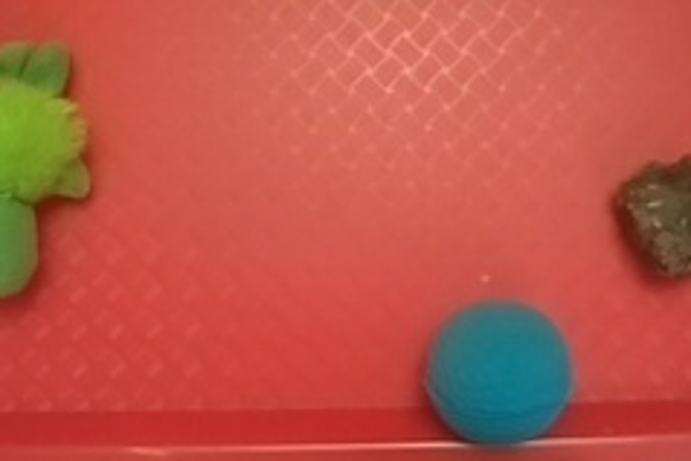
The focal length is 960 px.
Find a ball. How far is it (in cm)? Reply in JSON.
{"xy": [497, 375], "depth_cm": 26.9}
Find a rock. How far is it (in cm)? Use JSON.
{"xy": [683, 221], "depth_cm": 28.5}
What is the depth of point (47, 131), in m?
0.279
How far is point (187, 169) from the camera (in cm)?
29.6
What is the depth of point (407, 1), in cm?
30.1
